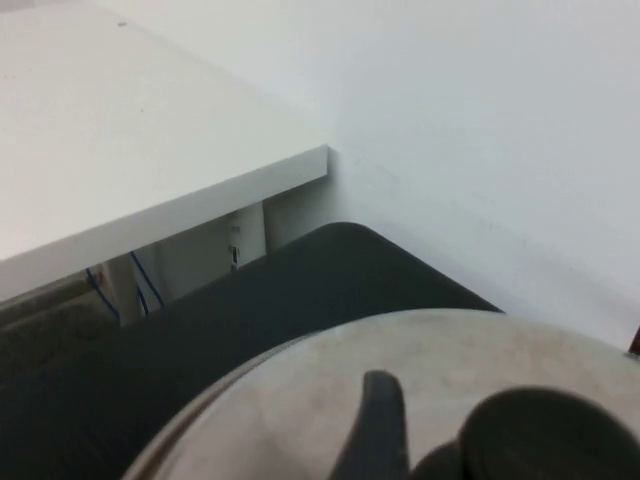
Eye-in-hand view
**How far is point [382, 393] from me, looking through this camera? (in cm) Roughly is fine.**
11 cm

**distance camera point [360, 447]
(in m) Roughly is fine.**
0.09 m

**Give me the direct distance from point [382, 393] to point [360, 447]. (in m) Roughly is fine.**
0.02 m

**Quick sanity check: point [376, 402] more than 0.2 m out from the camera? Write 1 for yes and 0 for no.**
0

